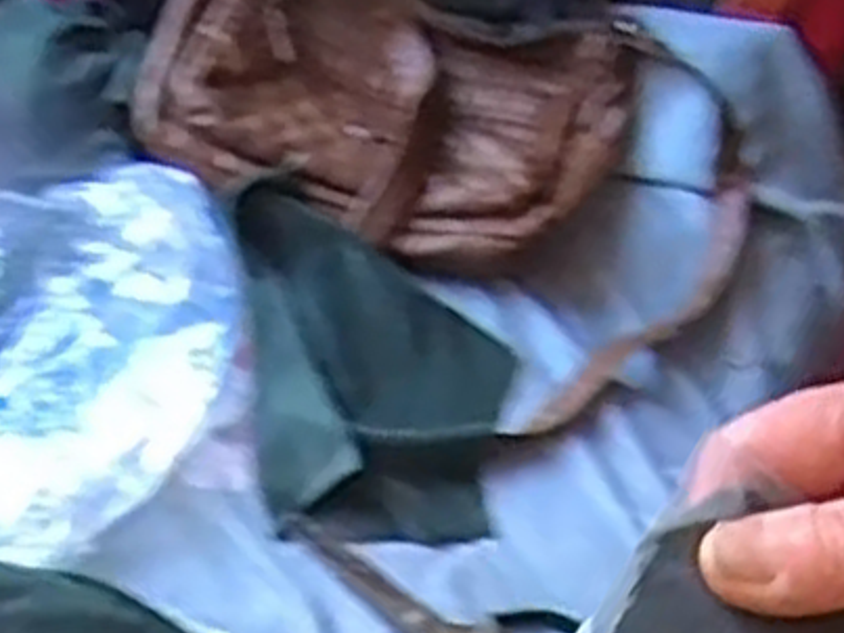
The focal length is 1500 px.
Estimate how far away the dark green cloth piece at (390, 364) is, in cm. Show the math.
Edges: (279, 186), (279, 522)
Physical size ≈ 20.3 cm
Size in the image = 522 − 186 = 336 px
Distance = focal length × physical size ÷ size in the image = 1500 × 20.3 ÷ 336 = 90.6 cm
